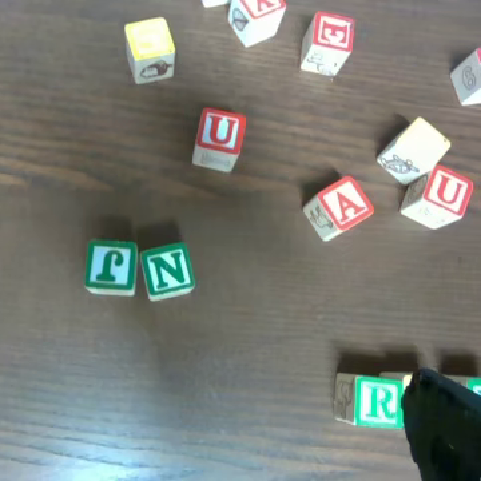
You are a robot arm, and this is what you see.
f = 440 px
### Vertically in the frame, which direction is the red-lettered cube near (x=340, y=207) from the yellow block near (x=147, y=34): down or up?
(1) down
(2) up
1

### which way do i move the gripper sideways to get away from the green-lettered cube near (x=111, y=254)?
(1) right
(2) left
1

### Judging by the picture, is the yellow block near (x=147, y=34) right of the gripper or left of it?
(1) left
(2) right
1

